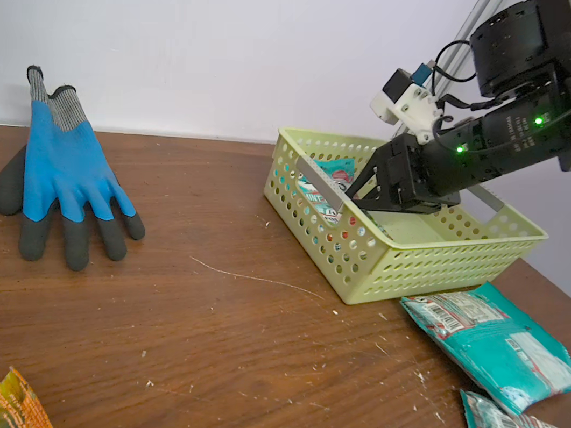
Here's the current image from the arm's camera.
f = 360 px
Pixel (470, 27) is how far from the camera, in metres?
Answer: 0.790 m.
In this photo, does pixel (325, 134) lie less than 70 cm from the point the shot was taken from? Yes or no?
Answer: Yes.
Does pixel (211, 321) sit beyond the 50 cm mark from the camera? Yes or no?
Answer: No.
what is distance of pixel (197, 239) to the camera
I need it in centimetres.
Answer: 37.0 cm.
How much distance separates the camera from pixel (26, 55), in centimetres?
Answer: 40.0 cm.
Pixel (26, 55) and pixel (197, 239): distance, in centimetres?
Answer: 29.2 cm.
